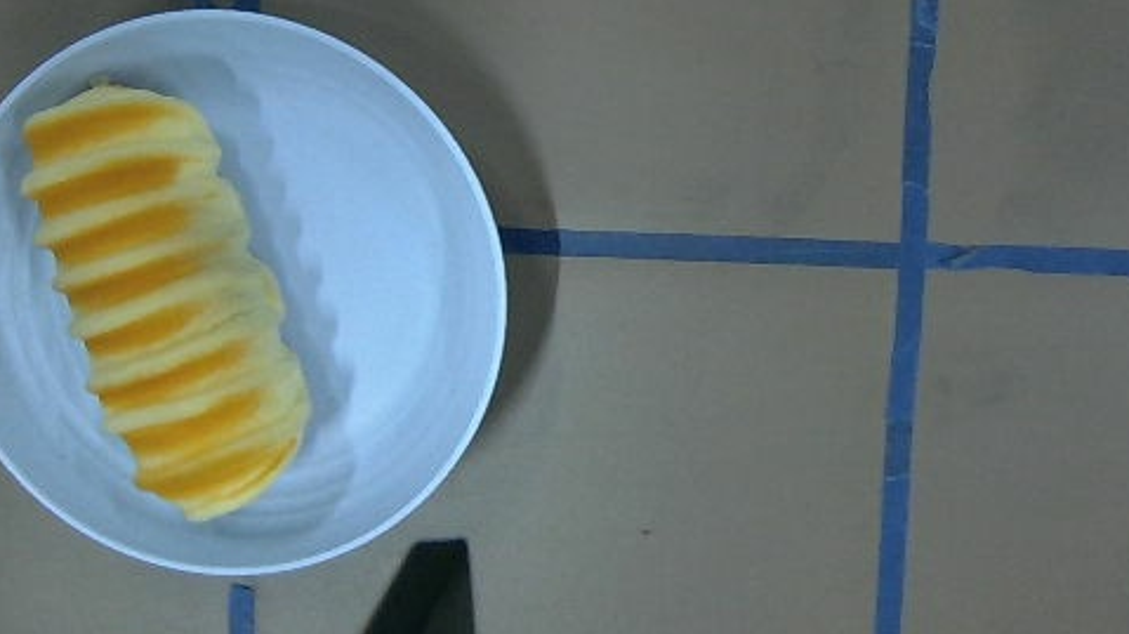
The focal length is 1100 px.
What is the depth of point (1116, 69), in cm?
39.5
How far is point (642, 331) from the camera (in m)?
0.407
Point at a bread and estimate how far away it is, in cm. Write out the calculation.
Location: (168, 298)
Endpoints: (94, 88), (242, 505)
Span in the image = √((242 - 94)² + (505 - 88)²) = 442 px
True span ≈ 15.1 cm
Distance from the camera = focal length · true span / span in the image = 1100 · 15.1 / 442 = 37.6 cm
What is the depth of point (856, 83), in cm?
39.6
